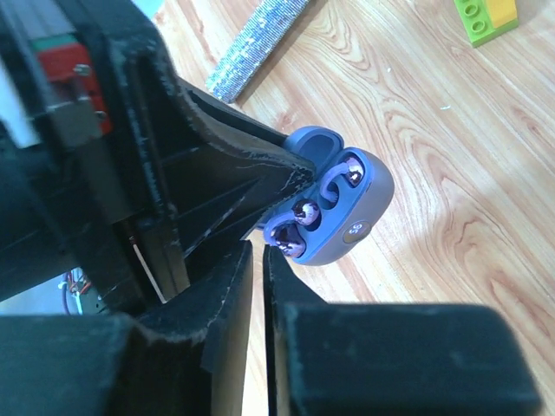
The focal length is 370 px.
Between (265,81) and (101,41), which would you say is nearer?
(101,41)

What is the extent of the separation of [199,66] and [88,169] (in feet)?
1.487

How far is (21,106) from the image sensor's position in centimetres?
6.2

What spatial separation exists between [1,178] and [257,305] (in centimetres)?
6.3

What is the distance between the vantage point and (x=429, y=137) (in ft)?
1.005

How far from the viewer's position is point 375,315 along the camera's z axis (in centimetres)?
3.4

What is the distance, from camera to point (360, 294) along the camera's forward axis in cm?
32.5

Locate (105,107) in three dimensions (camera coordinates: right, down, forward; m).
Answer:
(-0.034, -0.020, 0.072)

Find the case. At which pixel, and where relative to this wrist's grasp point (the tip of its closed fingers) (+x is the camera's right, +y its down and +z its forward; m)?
(359, 212), offset (0.044, -0.015, 0.015)

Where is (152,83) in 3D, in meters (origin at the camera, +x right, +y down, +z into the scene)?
(-0.025, -0.025, 0.075)

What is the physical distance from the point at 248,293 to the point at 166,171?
0.050 metres

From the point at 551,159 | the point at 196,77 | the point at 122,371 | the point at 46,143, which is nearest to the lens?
the point at 122,371

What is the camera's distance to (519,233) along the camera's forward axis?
0.863ft

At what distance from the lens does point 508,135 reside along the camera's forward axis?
0.274 meters

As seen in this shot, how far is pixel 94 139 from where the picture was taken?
0.074 metres

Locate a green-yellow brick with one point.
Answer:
(485,17)

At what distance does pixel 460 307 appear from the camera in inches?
1.38

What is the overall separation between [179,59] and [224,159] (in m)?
0.460

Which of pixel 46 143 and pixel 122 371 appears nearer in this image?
pixel 122 371
